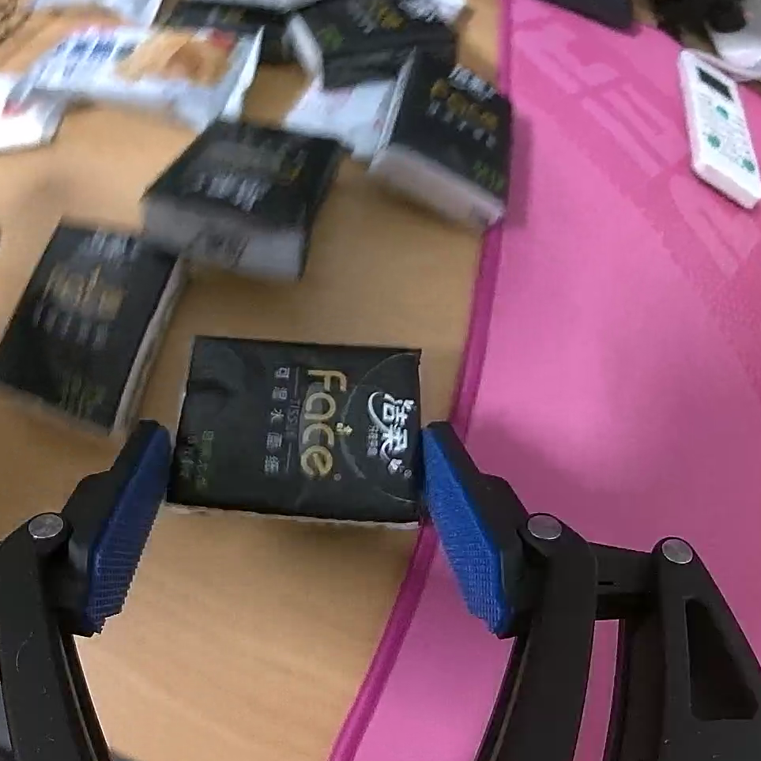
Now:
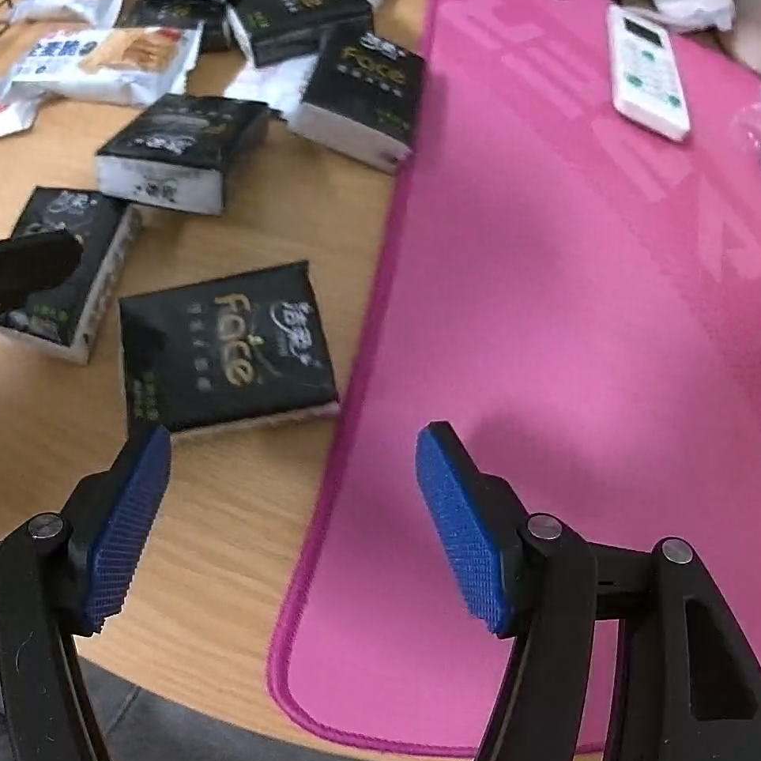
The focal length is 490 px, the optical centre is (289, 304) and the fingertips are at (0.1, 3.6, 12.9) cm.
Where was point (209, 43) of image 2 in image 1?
[265, 56]
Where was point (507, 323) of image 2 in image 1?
[594, 415]
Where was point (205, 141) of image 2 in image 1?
[280, 191]
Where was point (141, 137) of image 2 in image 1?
[202, 177]
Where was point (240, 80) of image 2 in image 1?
[305, 104]
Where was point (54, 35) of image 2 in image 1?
[85, 31]
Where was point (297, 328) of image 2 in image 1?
[394, 427]
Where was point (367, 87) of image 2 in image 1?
[459, 134]
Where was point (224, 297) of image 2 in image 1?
[318, 370]
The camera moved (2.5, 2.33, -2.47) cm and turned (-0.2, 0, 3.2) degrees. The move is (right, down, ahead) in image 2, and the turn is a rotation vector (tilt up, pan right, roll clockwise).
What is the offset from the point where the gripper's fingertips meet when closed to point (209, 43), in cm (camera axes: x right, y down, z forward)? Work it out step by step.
In image 1: (265, 56)
Lens distortion: too large to triangulate
Estimated depth ~ 23.0 cm
Right of the camera ~ -4.2 cm
Down from the camera ~ -13.8 cm
Offset = (right, down, depth) - fingertips = (-4.2, -13.8, 23.0) - (0.1, 3.6, 12.9) = (-4.3, -17.4, 10.1) cm
Is that point where the fingertips would close? no
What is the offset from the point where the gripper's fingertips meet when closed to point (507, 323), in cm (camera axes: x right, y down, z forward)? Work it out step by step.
In image 1: (594, 415)
Lens distortion: too large to triangulate
Estimated depth ~ 15.8 cm
Right of the camera ~ 7.6 cm
Down from the camera ~ 0.7 cm
Offset = (right, down, depth) - fingertips = (7.6, 0.7, 15.8) - (0.1, 3.6, 12.9) = (7.5, -2.9, 2.9) cm
Is that point where the fingertips would close? no
